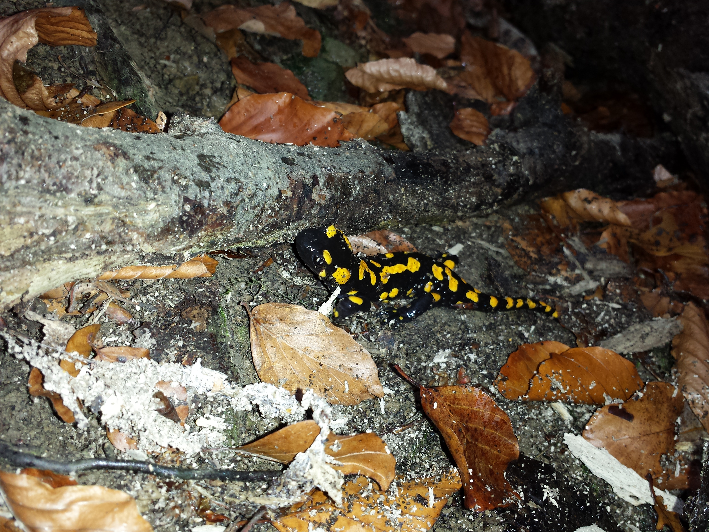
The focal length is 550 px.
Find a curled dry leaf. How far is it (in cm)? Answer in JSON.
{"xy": [336, 446], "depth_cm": 25.7}
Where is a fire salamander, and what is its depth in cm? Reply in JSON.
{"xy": [395, 279], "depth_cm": 35.3}
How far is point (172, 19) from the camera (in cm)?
37.8
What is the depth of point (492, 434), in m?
0.288
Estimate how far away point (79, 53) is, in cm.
31.1
